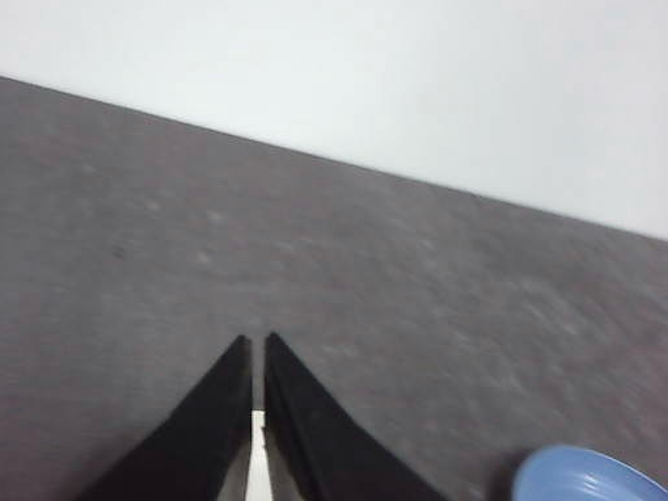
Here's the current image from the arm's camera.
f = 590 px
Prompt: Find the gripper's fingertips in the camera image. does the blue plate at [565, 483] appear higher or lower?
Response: lower

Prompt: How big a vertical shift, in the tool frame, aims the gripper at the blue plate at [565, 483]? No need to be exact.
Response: down 281 mm

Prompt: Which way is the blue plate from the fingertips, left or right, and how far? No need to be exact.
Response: right 230 mm

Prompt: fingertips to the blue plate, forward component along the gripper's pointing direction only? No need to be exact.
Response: roughly 245 mm

